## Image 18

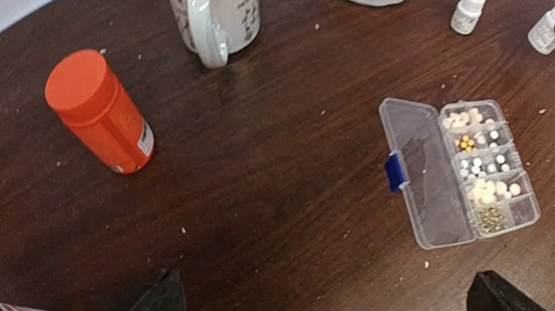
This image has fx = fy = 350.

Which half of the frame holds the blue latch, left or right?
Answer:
Right
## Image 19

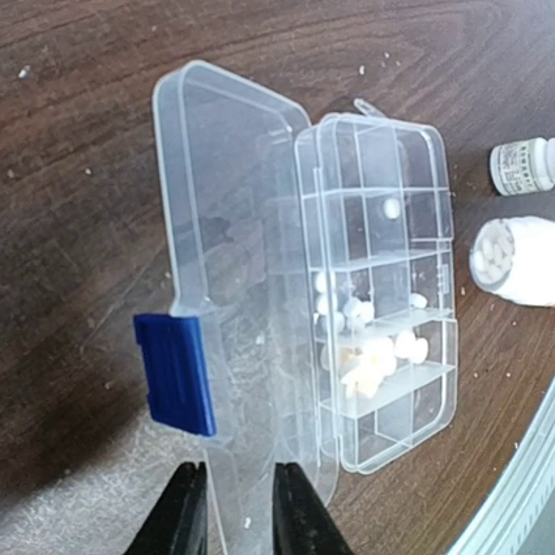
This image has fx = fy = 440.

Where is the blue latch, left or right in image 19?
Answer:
Left
